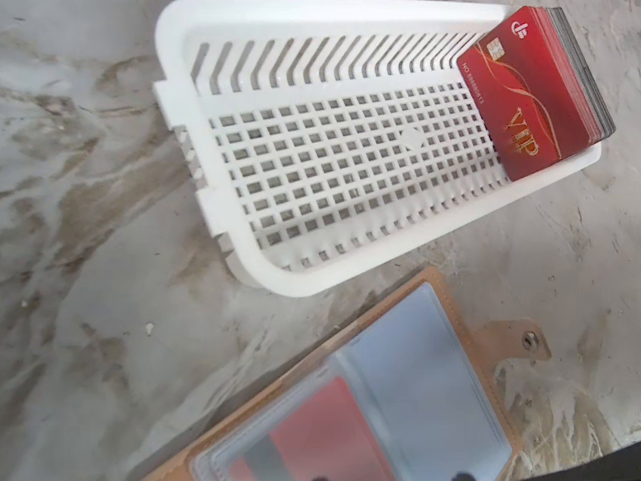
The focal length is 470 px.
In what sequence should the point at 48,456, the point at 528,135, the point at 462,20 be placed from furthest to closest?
1. the point at 528,135
2. the point at 462,20
3. the point at 48,456

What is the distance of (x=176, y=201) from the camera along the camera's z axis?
18.9 centimetres

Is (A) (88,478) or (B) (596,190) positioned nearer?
(A) (88,478)

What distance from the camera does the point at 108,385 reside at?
166 millimetres

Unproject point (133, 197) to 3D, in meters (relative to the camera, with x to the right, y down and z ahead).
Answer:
(-0.066, -0.015, 0.182)

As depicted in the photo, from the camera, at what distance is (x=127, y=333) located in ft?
0.56

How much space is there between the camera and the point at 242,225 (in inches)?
6.21

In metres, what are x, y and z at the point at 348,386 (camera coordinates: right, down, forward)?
(0.013, 0.056, 0.193)

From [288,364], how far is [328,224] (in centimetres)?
6.3

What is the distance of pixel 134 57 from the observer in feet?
0.65

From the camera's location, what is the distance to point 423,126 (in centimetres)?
26.9

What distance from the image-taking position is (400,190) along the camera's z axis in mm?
247

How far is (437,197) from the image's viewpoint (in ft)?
0.85

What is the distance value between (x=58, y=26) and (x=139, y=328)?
0.11 metres

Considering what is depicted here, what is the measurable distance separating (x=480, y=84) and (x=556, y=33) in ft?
0.17

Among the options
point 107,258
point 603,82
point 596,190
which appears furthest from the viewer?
point 603,82

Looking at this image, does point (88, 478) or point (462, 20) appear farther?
point (462, 20)

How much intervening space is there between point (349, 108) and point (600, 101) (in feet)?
0.55

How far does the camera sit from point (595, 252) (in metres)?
0.33

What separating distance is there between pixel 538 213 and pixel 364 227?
0.501 feet

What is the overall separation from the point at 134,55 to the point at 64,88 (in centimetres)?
2.9

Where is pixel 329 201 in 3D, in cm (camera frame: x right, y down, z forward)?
(0.6, -1.7, 22.1)

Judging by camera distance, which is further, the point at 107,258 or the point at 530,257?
the point at 530,257
